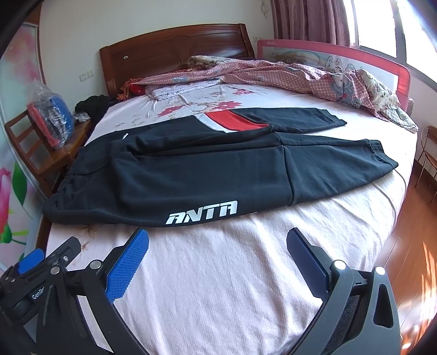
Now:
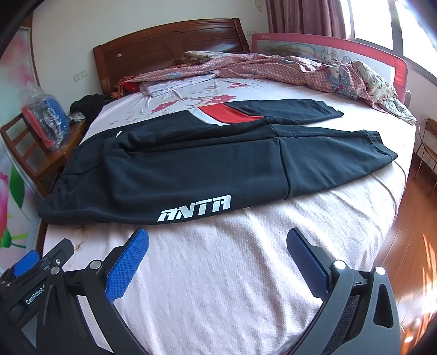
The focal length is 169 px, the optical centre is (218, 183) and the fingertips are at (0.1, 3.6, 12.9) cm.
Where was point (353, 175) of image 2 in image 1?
[354, 184]
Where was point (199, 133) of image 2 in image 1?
[206, 139]
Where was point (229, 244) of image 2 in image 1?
[235, 248]
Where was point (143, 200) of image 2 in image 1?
[151, 203]
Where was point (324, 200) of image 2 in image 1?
[326, 207]
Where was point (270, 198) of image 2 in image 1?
[274, 204]
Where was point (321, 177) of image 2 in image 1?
[323, 185]
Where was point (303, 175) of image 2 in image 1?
[306, 183]
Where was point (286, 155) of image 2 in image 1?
[290, 163]
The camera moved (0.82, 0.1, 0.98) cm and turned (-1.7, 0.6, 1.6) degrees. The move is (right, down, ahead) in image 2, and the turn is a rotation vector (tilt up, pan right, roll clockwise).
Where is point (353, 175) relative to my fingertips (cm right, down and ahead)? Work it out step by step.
Same point in image 1: (354, 184)
Lens distortion: too large to triangulate
Depth ≈ 23.2 cm
Right of the camera ≈ 24.5 cm
Down from the camera ≈ -1.3 cm
Offset = (right, down, depth) - fingertips = (24.5, -1.3, 23.2) - (0.1, 3.6, 12.9) = (24.4, -4.9, 10.3) cm
Would closing now pinch that exact spot? no
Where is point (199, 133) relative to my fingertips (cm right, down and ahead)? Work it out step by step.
Same point in image 1: (206, 139)
Lens distortion: small
Without the rotation = (206, 139) rotated by (1.7, -0.6, -1.6) degrees = (203, 134)
Parallax in x = 203 - 199 = 4 px, too small to triangulate
Depth ≈ 34.6 cm
Right of the camera ≈ -3.9 cm
Down from the camera ≈ -10.5 cm
Offset = (right, down, depth) - fingertips = (-3.9, -10.5, 34.6) - (0.1, 3.6, 12.9) = (-4.0, -14.1, 21.7) cm
Would closing now pinch that exact spot? no
